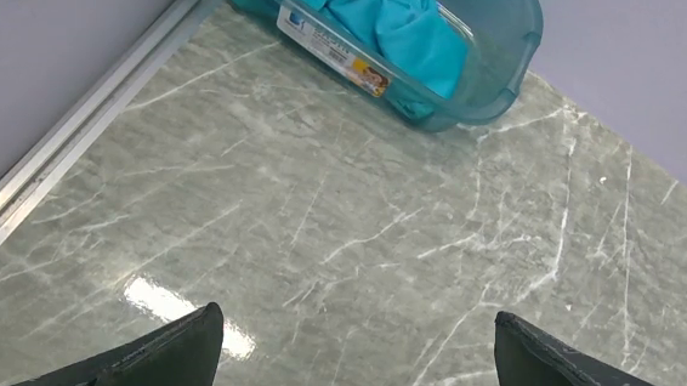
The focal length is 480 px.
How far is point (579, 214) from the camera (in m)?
0.598
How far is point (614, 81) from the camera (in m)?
0.611
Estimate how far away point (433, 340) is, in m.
0.474
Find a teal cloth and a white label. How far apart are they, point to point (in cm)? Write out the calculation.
Teal cloth: at (386, 6), depth ≈ 50.0 cm
White label: at (311, 37), depth ≈ 46.7 cm
Offset in the image plane ≈ 8.9 cm
Depth offset = 50.0 − 46.7 = 3.3 cm
Total distance = √(offset in the image plane² + depth offset²) = √(8.9² + 3.3²) = 9.5 cm
